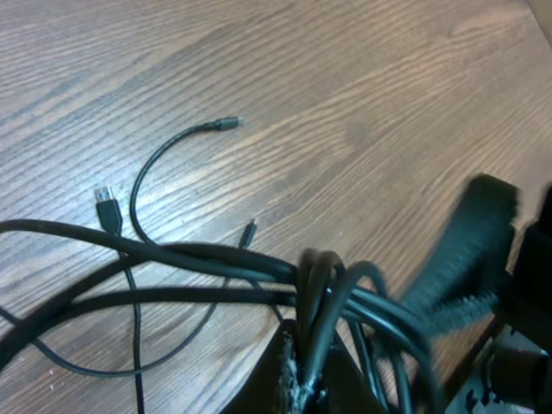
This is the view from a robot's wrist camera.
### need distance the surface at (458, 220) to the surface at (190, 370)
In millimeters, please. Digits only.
285

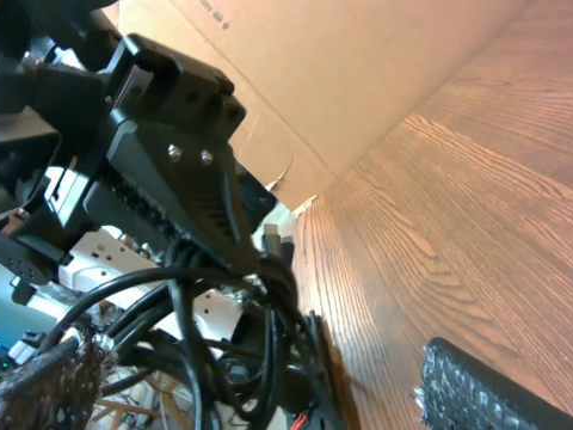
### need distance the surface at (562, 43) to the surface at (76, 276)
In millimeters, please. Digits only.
807

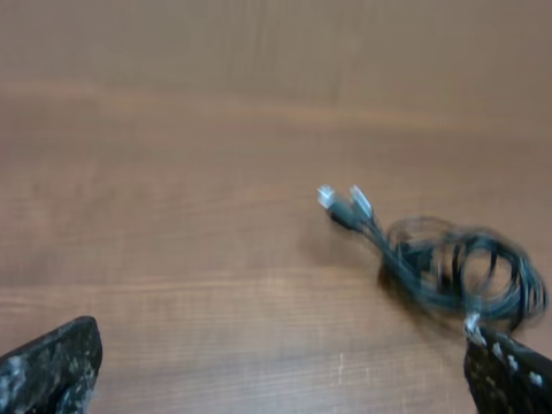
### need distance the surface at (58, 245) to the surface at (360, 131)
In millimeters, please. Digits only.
423

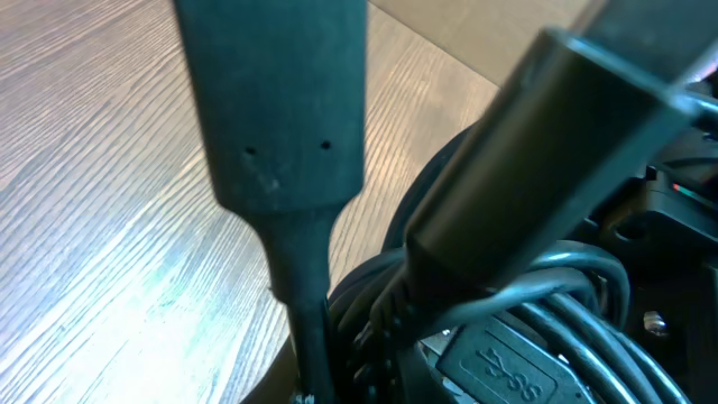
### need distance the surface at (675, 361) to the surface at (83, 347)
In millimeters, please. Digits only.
419

